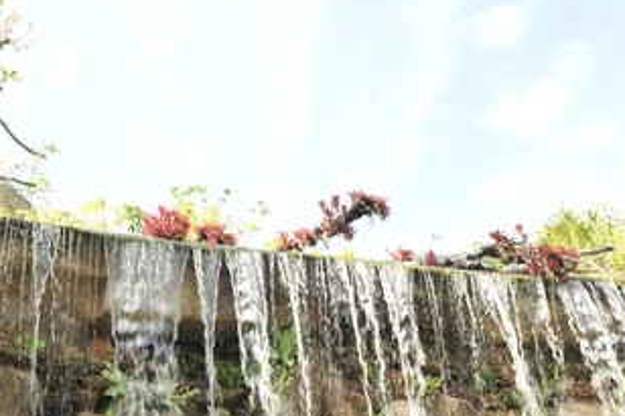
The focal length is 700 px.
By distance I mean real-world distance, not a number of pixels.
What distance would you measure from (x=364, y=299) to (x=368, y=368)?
2.87ft

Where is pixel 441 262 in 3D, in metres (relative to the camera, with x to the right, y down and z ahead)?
(1.80, 0.79, 9.89)

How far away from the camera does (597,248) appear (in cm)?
1078

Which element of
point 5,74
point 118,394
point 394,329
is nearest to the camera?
point 5,74

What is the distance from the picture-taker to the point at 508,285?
31.9ft

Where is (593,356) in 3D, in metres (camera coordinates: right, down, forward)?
(3.99, 2.12, 10.02)

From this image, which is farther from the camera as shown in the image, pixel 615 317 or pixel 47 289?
pixel 615 317

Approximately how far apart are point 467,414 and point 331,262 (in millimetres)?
2579

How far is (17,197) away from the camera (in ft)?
45.5

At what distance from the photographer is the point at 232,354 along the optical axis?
332 inches

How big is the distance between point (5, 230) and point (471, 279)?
19.3 ft

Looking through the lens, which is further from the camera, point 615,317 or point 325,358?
point 615,317

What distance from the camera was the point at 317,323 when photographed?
342 inches

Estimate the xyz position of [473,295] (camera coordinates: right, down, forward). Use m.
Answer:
(2.17, 1.19, 9.50)

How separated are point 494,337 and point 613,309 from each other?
1944mm

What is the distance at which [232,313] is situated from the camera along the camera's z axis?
8317mm

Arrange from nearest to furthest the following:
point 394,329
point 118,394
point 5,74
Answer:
point 5,74 < point 118,394 < point 394,329

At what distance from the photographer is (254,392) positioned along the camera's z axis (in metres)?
7.92

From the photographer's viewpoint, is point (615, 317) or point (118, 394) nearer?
point (118, 394)

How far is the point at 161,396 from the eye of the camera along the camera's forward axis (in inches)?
296

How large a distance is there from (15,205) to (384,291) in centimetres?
842

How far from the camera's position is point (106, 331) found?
7.79m

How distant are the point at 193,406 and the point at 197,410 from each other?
0.07 metres
